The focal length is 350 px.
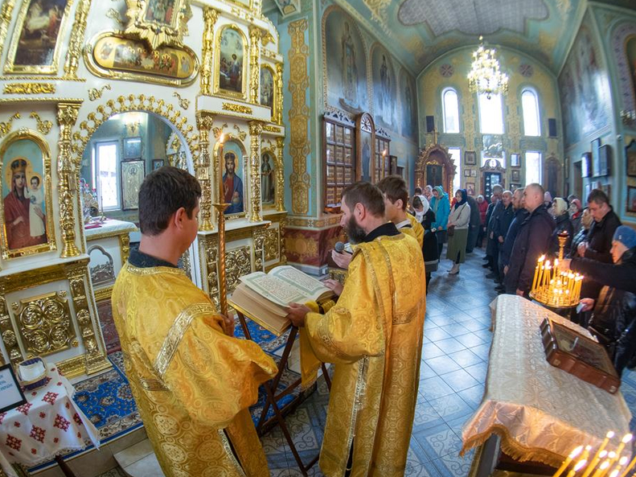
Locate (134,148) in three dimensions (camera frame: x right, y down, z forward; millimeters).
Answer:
(-5451, -2671, 10078)

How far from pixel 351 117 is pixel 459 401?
25.6ft

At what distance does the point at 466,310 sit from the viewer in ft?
20.2

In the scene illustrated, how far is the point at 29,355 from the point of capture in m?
3.61

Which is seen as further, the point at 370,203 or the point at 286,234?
the point at 286,234

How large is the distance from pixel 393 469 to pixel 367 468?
169 mm

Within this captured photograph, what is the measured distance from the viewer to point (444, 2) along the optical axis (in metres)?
11.1

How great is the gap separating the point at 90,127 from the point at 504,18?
44.7 ft

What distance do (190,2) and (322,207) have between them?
15.2ft

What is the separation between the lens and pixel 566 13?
28.5ft

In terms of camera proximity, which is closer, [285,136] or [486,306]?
[486,306]

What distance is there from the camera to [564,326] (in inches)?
85.6

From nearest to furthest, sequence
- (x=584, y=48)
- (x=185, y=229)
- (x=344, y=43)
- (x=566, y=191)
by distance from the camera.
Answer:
(x=185, y=229) < (x=584, y=48) < (x=344, y=43) < (x=566, y=191)

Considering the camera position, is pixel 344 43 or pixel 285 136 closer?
pixel 285 136

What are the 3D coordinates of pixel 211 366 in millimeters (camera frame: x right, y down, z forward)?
(-401, 477, 1283)

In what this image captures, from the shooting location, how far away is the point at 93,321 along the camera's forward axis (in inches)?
160

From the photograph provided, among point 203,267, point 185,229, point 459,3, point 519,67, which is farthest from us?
point 519,67

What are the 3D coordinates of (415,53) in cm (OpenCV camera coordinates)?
(402, -770, 1472)

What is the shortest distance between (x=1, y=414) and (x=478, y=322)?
18.6ft

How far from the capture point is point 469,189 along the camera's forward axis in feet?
56.3

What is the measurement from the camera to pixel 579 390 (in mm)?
1659

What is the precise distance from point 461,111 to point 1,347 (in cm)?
1876

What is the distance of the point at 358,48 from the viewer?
10.1 m
